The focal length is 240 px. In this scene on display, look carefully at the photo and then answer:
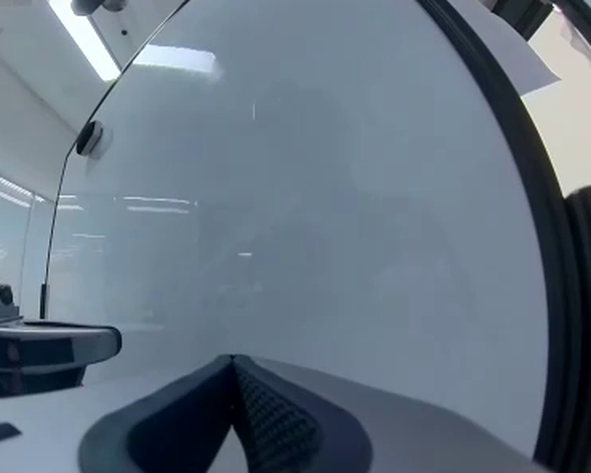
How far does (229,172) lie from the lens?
206 millimetres

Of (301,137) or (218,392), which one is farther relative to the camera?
(301,137)

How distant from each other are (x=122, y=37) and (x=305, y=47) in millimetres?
2696

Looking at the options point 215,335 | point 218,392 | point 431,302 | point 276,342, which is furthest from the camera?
point 215,335

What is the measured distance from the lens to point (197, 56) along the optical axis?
279 millimetres

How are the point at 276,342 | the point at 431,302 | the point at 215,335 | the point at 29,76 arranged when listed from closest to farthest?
the point at 431,302 → the point at 276,342 → the point at 215,335 → the point at 29,76

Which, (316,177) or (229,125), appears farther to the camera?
(229,125)

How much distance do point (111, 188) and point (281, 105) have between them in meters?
0.357

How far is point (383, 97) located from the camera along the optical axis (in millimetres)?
153

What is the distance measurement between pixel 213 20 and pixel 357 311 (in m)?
0.425

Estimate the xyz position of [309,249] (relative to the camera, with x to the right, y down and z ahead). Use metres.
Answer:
(0.010, 0.008, 0.161)

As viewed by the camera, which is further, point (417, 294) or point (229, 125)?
point (229, 125)

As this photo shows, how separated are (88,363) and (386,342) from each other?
201mm

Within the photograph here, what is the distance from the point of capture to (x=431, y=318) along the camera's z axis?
0.401ft

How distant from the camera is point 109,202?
34.4 centimetres

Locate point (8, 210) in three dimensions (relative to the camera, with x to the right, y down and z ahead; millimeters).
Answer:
(-3280, -322, 1564)

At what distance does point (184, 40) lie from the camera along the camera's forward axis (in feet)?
1.026

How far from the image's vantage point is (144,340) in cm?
23.1

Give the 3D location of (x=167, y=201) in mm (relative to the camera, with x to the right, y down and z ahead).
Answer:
(-145, -42, 249)

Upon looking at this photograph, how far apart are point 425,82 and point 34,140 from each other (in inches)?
151.07

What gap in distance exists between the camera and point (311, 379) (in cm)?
14.6

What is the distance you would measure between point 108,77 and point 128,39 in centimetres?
59.1

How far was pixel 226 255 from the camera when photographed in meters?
0.192
